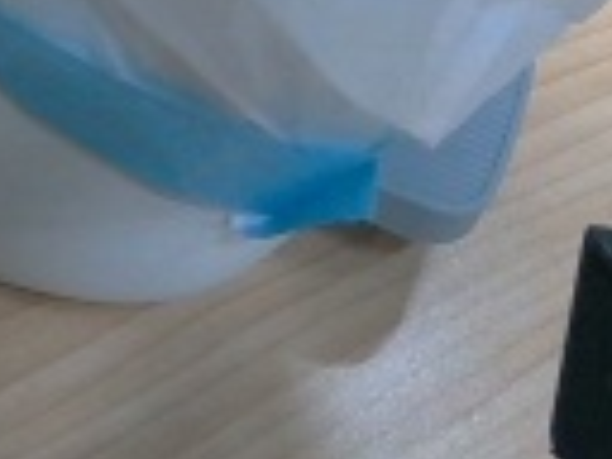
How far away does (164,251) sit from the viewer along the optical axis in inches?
7.50

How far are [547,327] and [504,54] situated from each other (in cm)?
10.6

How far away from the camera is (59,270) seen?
0.627 feet

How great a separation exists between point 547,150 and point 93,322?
14.0 centimetres

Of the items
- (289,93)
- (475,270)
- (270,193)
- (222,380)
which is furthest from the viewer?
(475,270)

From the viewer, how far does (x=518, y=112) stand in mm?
237

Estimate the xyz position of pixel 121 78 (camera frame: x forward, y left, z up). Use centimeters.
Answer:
(14.8, 2.7, 2.1)

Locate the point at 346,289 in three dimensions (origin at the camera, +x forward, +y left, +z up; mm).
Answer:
(231, -8, -13)

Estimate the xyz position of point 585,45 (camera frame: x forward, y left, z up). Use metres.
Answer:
(0.324, -0.080, 0.053)

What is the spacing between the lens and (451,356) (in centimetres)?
23.0

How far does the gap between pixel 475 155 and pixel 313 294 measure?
0.145 feet

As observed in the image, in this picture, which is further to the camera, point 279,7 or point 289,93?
point 289,93

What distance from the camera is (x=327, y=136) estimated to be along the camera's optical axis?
0.156m

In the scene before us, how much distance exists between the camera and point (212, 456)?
19.3 centimetres

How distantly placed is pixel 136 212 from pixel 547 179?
0.445 feet

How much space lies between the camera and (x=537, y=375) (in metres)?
0.236

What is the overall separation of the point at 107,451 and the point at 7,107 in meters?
0.067

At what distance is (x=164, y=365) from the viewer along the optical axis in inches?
7.96

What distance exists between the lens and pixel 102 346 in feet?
0.657

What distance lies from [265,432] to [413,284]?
2.23 inches

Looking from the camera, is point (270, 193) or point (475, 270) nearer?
point (270, 193)

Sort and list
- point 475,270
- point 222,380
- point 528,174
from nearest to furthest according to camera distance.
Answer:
point 222,380, point 475,270, point 528,174
